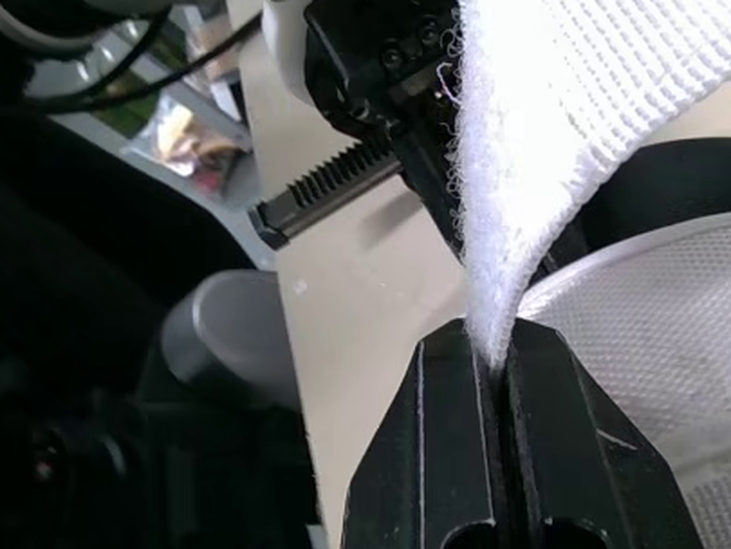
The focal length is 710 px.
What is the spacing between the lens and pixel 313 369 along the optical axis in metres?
0.237

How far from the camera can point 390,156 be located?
7.36 inches

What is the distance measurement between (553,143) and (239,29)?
30.0cm

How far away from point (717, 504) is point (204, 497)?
0.300 meters

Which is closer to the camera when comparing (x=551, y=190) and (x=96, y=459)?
(x=551, y=190)

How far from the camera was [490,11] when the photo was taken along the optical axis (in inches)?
3.16

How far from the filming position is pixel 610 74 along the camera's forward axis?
0.067 metres

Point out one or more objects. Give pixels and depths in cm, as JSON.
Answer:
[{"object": "white strap", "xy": [654, 31], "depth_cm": 6.5}]

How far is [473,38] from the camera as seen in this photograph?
86 millimetres

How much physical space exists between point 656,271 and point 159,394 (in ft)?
1.123

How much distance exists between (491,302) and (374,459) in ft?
0.068

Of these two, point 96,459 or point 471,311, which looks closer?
point 471,311

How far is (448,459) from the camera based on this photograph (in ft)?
0.214

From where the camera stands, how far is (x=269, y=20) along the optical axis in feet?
0.565

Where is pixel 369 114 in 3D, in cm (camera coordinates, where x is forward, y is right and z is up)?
(16.6, 0.1, 3.7)

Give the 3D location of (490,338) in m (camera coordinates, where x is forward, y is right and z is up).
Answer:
(0.076, 0.014, -0.007)

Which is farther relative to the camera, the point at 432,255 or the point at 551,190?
the point at 432,255

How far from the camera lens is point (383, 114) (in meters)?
0.164
